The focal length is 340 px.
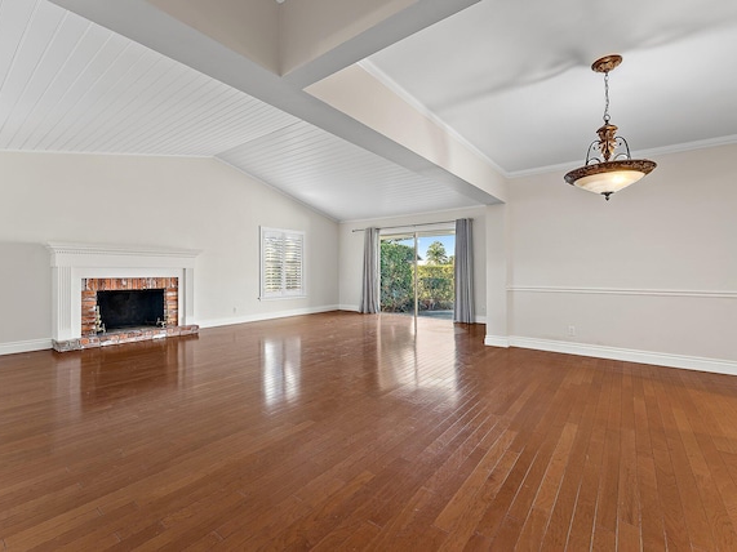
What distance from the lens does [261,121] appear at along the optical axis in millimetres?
4890

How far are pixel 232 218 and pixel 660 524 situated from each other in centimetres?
761

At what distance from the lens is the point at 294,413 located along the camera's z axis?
2793 mm

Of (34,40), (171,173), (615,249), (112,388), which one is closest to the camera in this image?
(34,40)

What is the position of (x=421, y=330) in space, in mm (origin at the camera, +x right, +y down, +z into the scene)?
(1032, 1062, 6573)

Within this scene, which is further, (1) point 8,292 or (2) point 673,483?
(1) point 8,292

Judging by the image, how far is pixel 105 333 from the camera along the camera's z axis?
18.3 ft

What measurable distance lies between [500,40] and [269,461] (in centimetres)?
306

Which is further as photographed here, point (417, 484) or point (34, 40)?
point (34, 40)

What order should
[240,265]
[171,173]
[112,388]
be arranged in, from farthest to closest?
[240,265], [171,173], [112,388]

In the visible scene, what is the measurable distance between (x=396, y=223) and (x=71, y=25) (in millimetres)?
6961

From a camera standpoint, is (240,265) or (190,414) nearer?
(190,414)

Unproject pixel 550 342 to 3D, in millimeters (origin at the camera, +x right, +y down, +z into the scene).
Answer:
(2613, 953, 4826)

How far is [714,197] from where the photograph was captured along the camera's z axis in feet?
12.4

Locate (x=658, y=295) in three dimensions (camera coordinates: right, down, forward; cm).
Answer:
(356, 24, 409)

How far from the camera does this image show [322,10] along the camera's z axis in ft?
6.11

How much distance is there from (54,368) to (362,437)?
13.2 ft

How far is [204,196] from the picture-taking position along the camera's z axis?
22.6 ft

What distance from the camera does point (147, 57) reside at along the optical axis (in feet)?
9.76

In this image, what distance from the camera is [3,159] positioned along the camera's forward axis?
475cm

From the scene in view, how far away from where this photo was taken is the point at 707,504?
1661 mm

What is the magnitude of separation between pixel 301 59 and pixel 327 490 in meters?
2.36

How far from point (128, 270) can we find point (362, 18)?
589 centimetres
